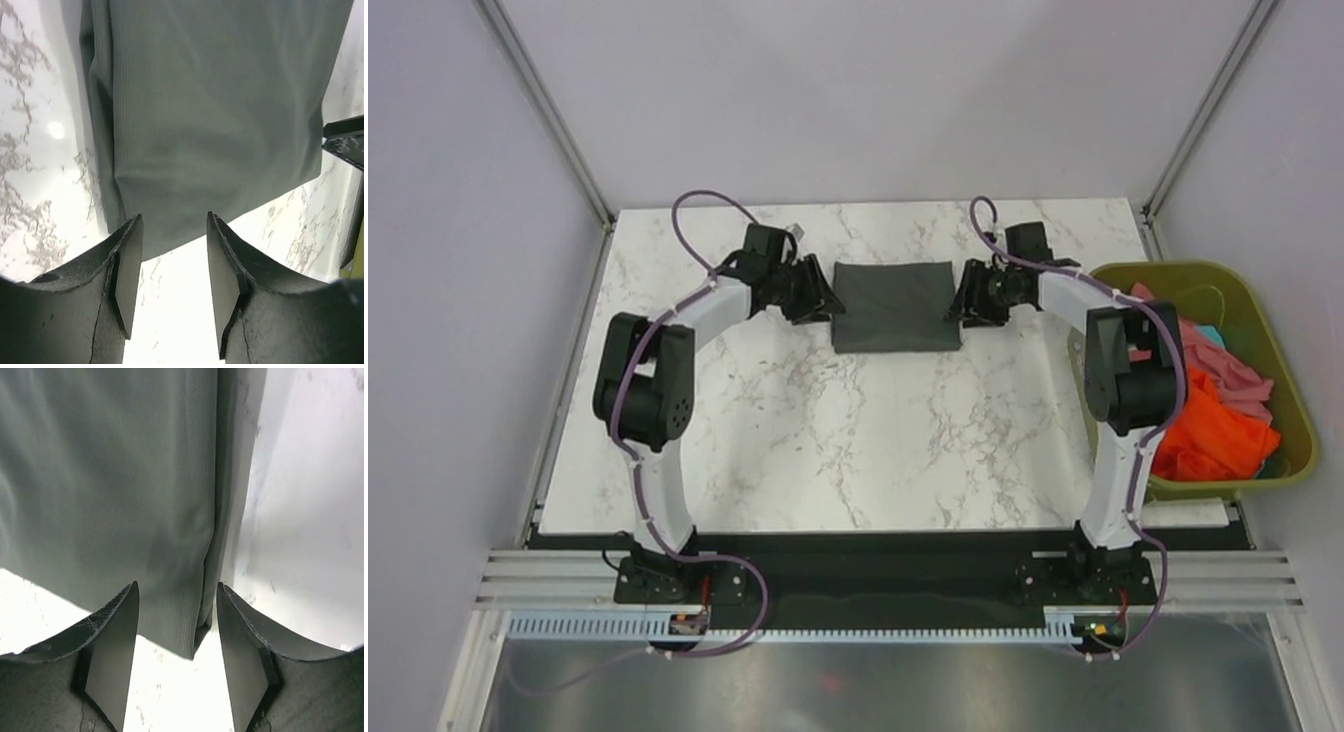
Q: Guess how far the point at (52, 331) is from the lens. Roughly is fine. Answer in a sentence.
A: The point at (52, 331) sits about 5 centimetres away.
Q: What's the distance from my viewpoint to the point at (195, 255)? Roughly is fine. Tell me briefly.
A: Approximately 27 centimetres.
Q: How far does the cloth near (210, 115) lie from the point of view of this shot? Roughly is fine. Tell me briefly.
A: Around 20 centimetres.
Q: Quick one: depth of the point at (255, 231)? Roughly is fine. Tell me briefly.
A: Maybe 32 centimetres.
Q: distance the cloth near (210, 115) and the point at (52, 331)
Roughly is fine. Tell me briefly.
A: Around 17 centimetres, point to point.
